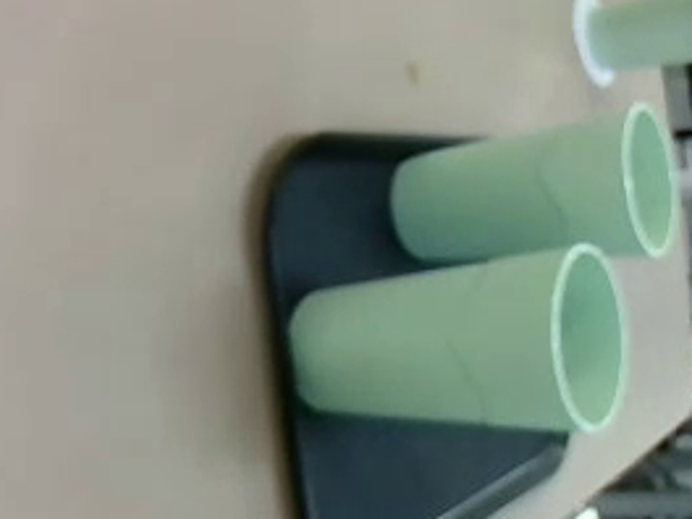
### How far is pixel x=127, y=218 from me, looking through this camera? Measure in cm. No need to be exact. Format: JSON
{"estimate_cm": 47}

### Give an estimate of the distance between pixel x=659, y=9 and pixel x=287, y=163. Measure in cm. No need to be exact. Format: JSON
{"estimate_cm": 48}

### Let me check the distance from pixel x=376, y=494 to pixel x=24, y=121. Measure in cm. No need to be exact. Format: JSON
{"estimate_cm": 31}

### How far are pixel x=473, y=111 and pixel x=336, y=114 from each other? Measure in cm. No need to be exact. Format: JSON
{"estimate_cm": 15}

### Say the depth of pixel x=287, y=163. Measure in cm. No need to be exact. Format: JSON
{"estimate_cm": 53}

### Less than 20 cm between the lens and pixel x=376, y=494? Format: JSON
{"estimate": false}

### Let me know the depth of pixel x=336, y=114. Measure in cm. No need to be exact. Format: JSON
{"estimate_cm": 64}

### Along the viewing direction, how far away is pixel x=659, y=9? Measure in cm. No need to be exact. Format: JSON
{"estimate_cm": 84}

